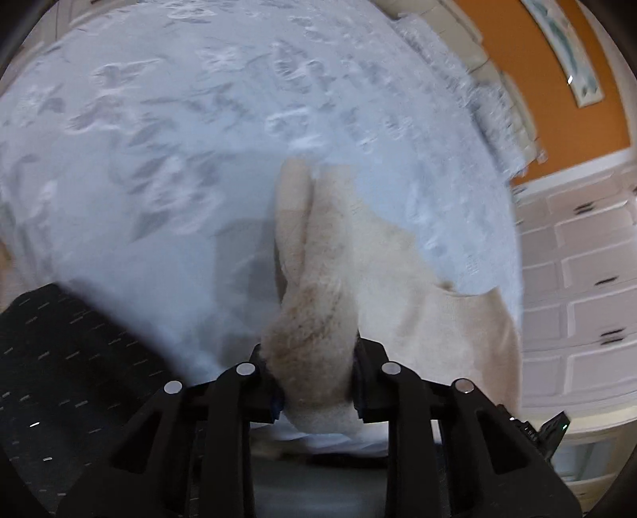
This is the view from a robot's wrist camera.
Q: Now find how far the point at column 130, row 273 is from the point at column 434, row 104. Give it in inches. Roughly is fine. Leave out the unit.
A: 39
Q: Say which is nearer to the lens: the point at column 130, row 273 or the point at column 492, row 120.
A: point at column 130, row 273
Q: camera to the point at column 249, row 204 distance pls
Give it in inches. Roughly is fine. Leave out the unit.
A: 9
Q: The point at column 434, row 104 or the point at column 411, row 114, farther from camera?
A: point at column 434, row 104
